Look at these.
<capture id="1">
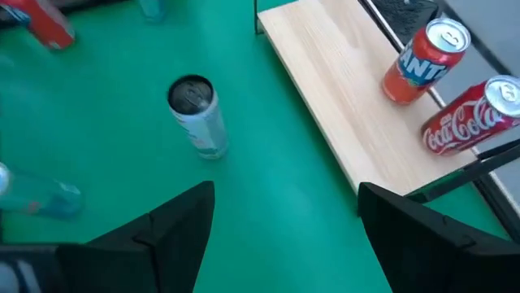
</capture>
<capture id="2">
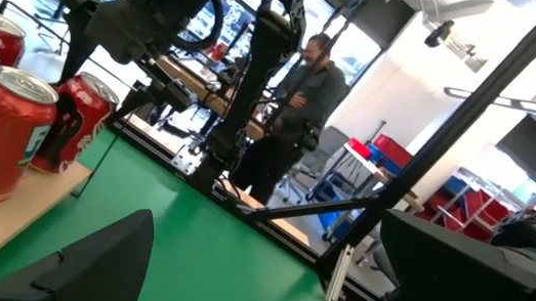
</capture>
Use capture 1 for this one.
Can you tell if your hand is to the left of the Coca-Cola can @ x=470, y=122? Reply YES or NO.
YES
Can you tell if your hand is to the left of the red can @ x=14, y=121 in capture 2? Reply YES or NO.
NO
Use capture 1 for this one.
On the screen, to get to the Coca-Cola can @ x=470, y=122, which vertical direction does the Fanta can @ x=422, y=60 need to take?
down
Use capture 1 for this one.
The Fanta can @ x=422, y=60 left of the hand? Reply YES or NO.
NO
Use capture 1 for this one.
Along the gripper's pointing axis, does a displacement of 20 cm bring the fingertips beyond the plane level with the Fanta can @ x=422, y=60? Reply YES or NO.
NO
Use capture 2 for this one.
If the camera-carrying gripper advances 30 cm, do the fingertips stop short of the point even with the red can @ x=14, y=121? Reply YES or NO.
NO
